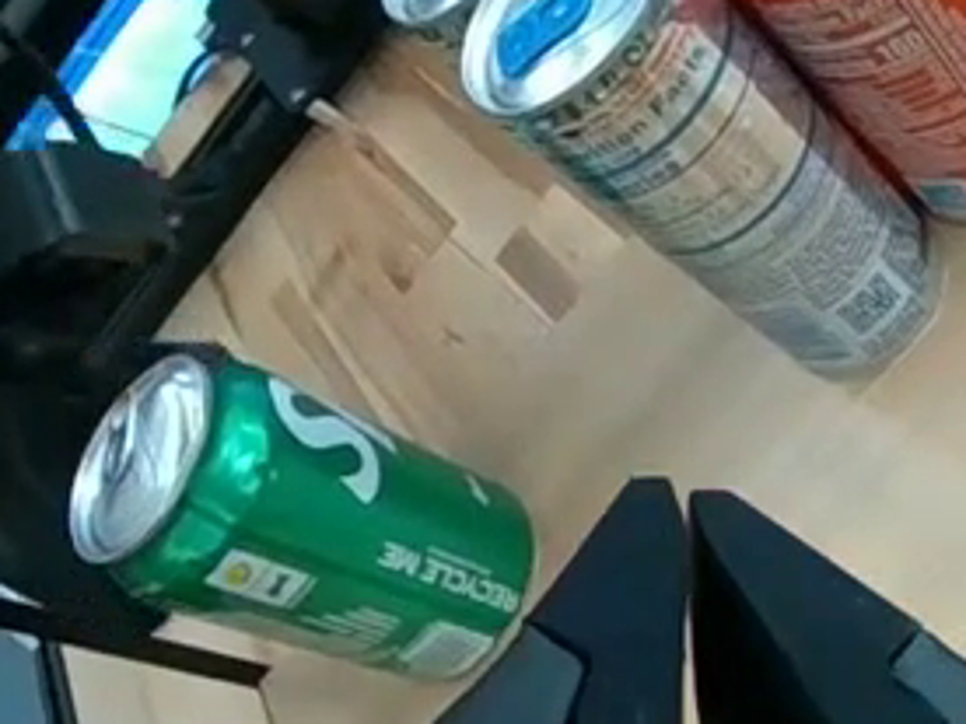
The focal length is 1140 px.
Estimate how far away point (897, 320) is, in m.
0.296
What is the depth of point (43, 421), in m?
0.331
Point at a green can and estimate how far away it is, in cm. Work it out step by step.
Position in the image: (278, 522)
Edges: (256, 631), (358, 420)
Apparent size = √((358 − 256)² + (631 − 420)²) = 234 px
Actual size ≈ 6.1 cm
Depth = focal length × actual size ÷ apparent size = 1140 × 6.1 ÷ 234 = 29.7 cm
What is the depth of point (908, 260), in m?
0.291
